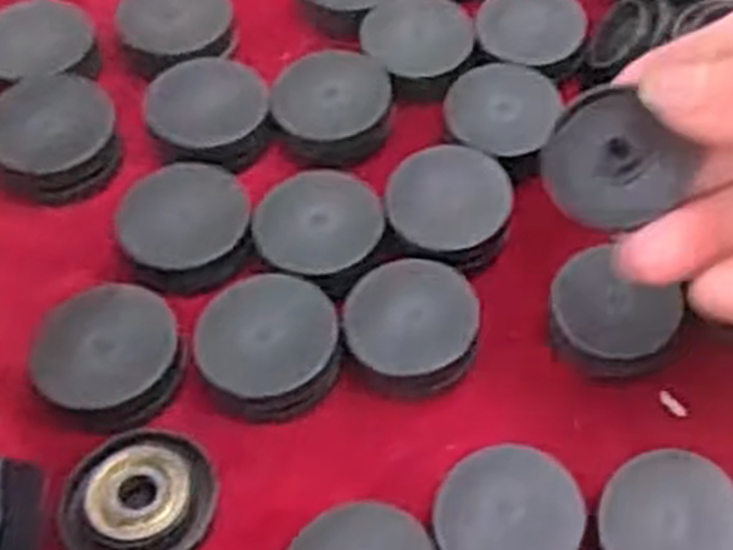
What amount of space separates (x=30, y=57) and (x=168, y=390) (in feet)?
0.37

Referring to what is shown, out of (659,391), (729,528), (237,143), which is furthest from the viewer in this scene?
(237,143)

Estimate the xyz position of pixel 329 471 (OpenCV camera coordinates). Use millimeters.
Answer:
(-8, 45, 266)

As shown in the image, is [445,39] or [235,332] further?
[445,39]

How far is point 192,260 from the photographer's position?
0.941 feet

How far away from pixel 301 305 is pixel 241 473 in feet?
0.14

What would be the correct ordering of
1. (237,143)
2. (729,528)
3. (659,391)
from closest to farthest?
(729,528) < (659,391) < (237,143)

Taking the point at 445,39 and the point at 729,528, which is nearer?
the point at 729,528

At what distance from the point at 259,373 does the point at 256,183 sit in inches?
2.16

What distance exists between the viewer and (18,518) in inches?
9.09

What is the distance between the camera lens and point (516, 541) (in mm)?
243

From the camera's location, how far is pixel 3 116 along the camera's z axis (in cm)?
30.9

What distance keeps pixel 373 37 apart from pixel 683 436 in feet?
0.47

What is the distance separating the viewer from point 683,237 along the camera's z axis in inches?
9.09

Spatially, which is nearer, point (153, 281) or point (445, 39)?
point (153, 281)

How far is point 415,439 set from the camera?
0.890ft

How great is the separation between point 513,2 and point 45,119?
135mm

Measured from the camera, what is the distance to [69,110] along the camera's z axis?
1.024 feet

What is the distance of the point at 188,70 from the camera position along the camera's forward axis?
316 mm

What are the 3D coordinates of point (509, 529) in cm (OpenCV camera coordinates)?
(3.2, 5.5, 24.4)

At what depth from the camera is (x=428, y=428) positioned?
27.3 centimetres

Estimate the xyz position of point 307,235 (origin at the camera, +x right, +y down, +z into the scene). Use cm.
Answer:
(-1.4, -1.0, 28.9)
